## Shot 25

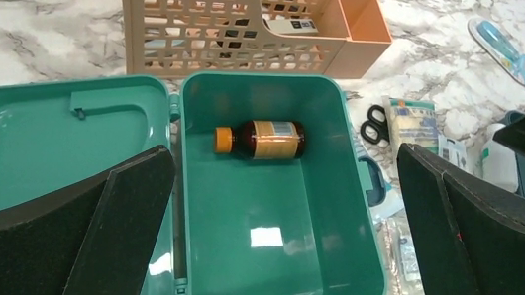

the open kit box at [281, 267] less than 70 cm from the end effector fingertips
Yes.
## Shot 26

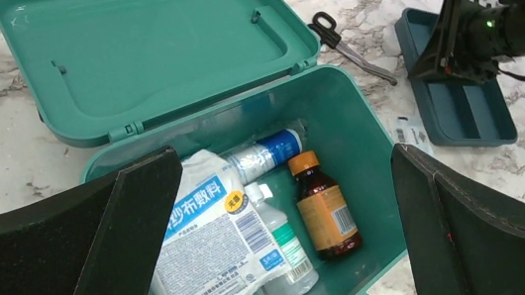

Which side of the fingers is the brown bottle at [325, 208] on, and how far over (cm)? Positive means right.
+2.7
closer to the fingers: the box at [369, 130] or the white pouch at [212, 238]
white pouch
